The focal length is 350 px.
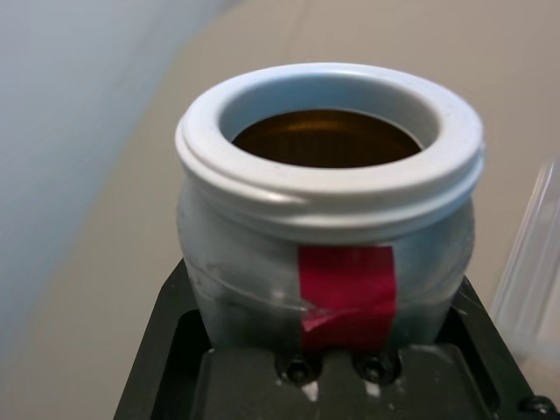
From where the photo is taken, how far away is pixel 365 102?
84mm

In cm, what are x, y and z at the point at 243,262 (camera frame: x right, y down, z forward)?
(-0.7, 0.9, 6.2)

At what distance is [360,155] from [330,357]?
0.05m

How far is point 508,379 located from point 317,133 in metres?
0.07

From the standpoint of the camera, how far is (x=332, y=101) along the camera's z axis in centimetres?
8.6

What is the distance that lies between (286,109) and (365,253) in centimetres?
4.5

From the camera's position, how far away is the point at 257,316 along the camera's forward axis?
0.07m

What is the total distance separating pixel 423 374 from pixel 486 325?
0.087ft

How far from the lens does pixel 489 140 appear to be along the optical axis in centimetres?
27.7

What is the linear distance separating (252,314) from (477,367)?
0.159ft

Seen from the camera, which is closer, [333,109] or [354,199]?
[354,199]

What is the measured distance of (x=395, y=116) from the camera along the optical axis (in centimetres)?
8.1

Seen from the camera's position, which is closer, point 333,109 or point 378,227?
point 378,227

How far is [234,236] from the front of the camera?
2.42 inches

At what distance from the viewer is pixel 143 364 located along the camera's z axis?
70mm

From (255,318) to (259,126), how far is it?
0.05 metres

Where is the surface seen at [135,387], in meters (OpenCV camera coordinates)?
(-0.029, 0.035, 0.066)

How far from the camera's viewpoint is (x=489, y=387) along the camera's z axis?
0.220 feet

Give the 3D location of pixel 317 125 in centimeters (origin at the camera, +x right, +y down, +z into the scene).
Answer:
(0.9, -2.2, 9.0)

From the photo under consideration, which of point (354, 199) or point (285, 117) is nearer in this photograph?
point (354, 199)

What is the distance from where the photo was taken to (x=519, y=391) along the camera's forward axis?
0.07 m
